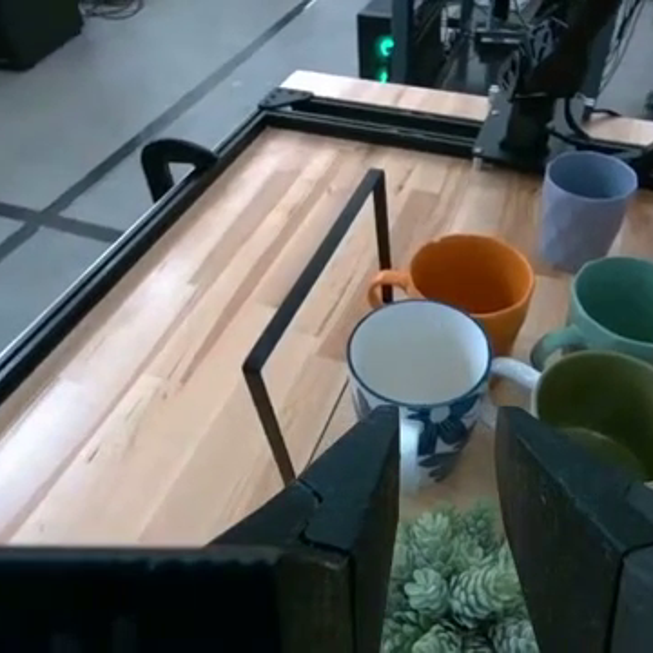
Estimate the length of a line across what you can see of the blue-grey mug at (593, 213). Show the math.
Real size ≈ 7.8 cm
Endpoints: (541, 206), (622, 218)
Apparent size = √((622 - 541)² + (218 - 206)²) = 82 px
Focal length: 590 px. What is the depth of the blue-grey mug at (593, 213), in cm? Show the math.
Distance = focal length × real size / apparent size = 590 × 7.8 / 82 = 56.1 cm
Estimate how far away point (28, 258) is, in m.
2.010
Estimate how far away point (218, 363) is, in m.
0.535
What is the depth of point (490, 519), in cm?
32.1
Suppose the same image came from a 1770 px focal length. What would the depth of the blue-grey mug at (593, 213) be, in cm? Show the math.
Distance = focal length × real size / apparent size = 1770 × 7.8 / 82 = 168.4 cm
